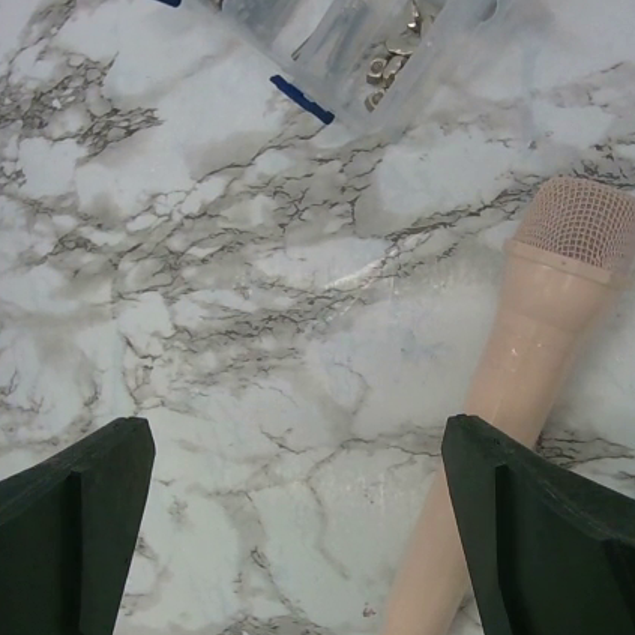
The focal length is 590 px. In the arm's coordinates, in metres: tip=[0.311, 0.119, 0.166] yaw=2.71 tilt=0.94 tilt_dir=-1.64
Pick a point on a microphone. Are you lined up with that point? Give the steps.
Microphone: pixel (572, 251)
Going straight down, the gripper lands at: (448, 386)
Offset right in the picture ≈ 0.059 m
Offset up in the picture ≈ 0.054 m
Picture right, in the arm's axes = (cos(yaw), sin(yaw)) = (cos(2.71), sin(2.71)) = (-0.908, 0.418)
Picture up, in the arm's axes = (-sin(yaw), cos(yaw)) = (-0.418, -0.908)
Move = offset right × picture right + offset up × picture up = 0.059 × (-0.908, 0.418) + 0.054 × (-0.418, -0.908) = (-0.076, -0.024) m
Target = tip + move = (0.311, 0.119) + (-0.076, -0.024) = (0.235, 0.095) m
Length of the move = √((-0.076)² + (-0.024)²) = 0.080 m
Lined up (within 0.02 m)? 0.080 ≥ 0.02, so no
